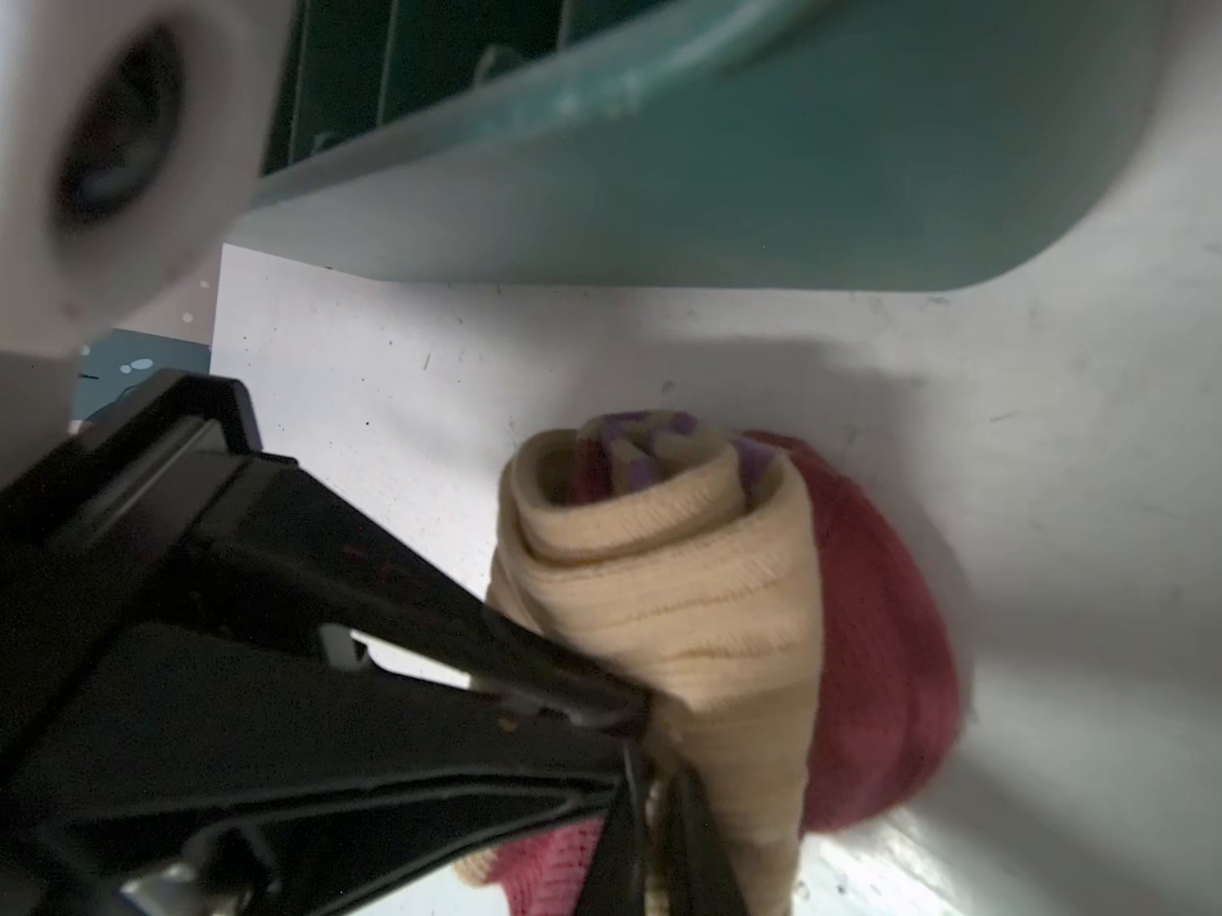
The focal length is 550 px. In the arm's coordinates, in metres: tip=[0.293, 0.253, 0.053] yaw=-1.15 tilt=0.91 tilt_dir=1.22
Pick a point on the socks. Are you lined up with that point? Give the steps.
Socks: pixel (684, 596)
Spot straight below the gripper: (652, 797)
Error right in the picture: about 0.012 m
Error up in the picture: about 0.032 m
Picture right, in the arm's axes = (cos(yaw), sin(yaw)) = (cos(-1.15), sin(-1.15)) = (0.408, -0.913)
Picture up, in the arm's axes = (-sin(yaw), cos(yaw)) = (0.913, 0.408)
Move = error right * picture right + error up * picture up = 0.012 * (0.408, -0.913) + 0.032 * (0.913, 0.408) = (0.034, 0.002) m
Target = tip + move = (0.293, 0.253) + (0.034, 0.002) = (0.327, 0.255) m
Length of the move = sqrt(0.034^2 + 0.002^2) = 0.034 m
Lined up (within 0.02 m)? 0.034 >= 0.02, so no
